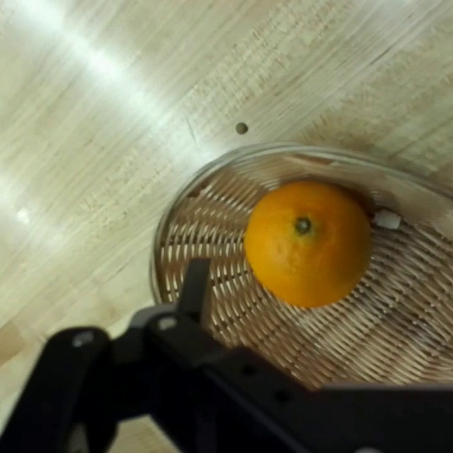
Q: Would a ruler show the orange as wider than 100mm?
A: no
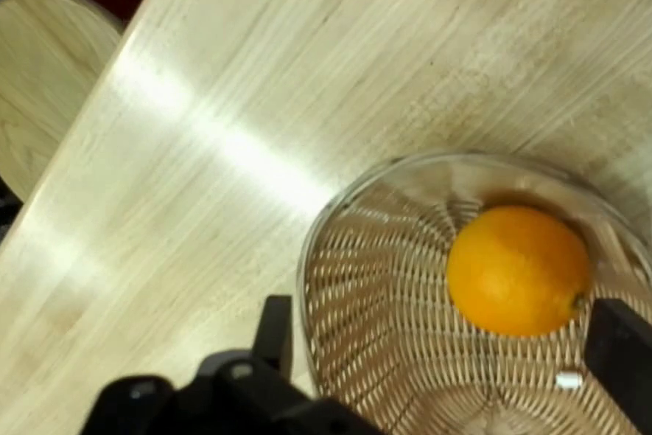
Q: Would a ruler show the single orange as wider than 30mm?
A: yes
